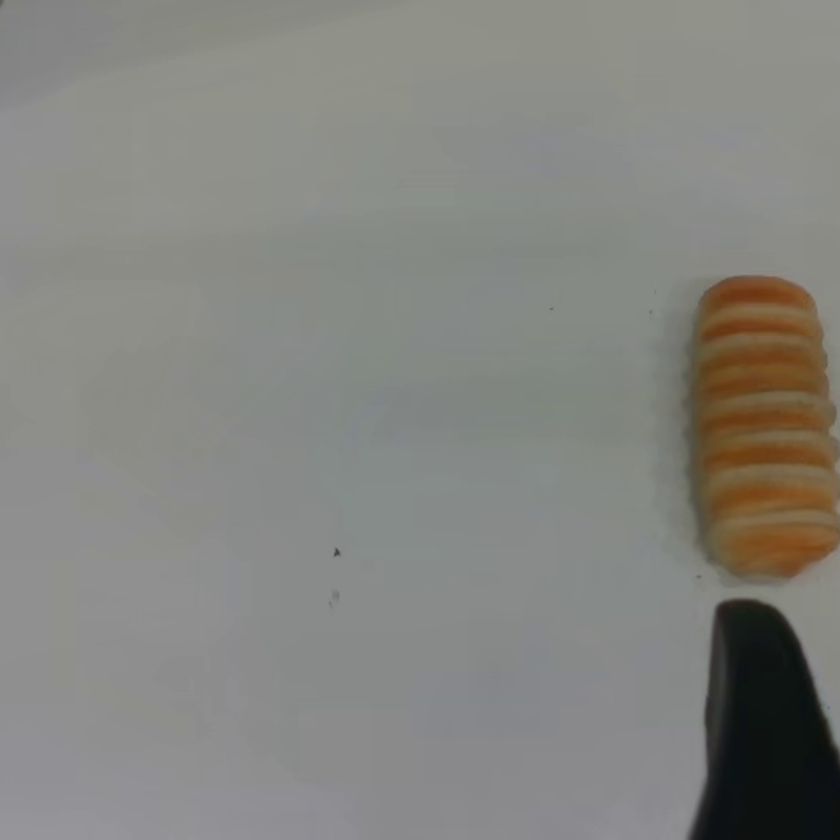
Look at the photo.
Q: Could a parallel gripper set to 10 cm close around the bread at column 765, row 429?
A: yes
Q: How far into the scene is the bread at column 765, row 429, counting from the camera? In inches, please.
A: about 18.7 in
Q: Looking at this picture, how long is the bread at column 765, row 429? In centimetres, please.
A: about 14.4 cm
